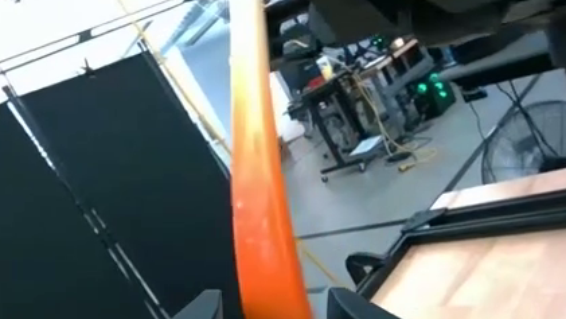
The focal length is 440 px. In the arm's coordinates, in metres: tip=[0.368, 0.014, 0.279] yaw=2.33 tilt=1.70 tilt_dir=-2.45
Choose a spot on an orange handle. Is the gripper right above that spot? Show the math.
Orange handle: at (266, 249)
Going straight down, the gripper lands: below the image
Gap right in the image ~ 0.006 m
Gap up in the image ~ -0.018 m, ignoring height (the point only appears above the landing spot because of the viewpoint)
Image right, in the arm's axes = (cos(yaw), sin(yaw)) = (cos(2.33), sin(2.33)) = (-0.688, 0.725)
Image up, in the arm's axes = (-sin(yaw), cos(yaw)) = (-0.725, -0.688)
Move = gap right * image right + gap up * image up = 0.006 * (-0.688, 0.725) + (-0.018) * (-0.725, -0.688) = (0.009, 0.017) m
Goal = tip + move = (0.368, 0.014) + (0.009, 0.017) = (0.377, 0.031) m
Distance to move = sqrt(0.009**2 + 0.017**2) = 0.019 m
Lined up (within 0.02 m)? 0.019 < 0.02, so yes
